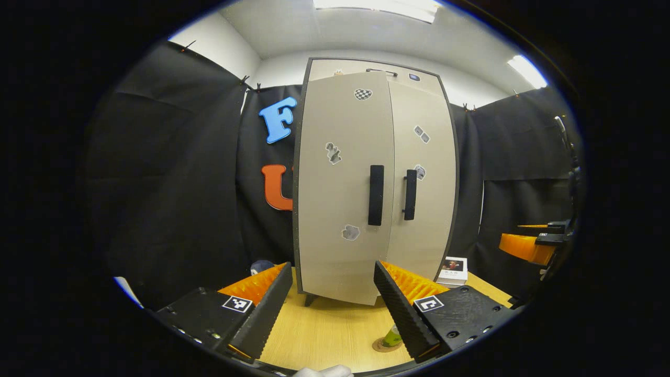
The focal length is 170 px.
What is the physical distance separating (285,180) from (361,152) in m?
0.75

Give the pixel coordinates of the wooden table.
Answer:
[324,329]

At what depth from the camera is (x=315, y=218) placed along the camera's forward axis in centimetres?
41.8

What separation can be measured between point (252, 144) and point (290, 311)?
42.46 inches

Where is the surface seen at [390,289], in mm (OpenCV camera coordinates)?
(42, 84, 99)

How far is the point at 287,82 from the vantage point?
1071mm

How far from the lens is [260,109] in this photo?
973mm

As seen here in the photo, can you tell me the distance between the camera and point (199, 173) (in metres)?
0.65

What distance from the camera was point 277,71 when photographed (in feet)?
3.53

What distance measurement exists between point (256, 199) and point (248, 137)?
475 millimetres

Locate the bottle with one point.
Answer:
[393, 336]

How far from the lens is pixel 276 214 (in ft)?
3.36

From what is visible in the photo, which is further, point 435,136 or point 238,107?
point 238,107

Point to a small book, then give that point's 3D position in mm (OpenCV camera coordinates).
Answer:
(453, 269), at (580, 436, 576)

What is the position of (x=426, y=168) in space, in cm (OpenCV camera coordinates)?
(25.2, -6.9, 40.2)

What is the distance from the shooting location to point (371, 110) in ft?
1.18

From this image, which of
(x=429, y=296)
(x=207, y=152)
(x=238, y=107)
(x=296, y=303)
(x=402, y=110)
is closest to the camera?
(x=429, y=296)

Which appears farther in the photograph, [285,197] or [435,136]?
[285,197]

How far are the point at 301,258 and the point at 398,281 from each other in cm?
39.1

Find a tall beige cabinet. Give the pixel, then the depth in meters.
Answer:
(418, 235), 0.414 meters

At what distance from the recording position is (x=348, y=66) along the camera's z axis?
0.43 meters
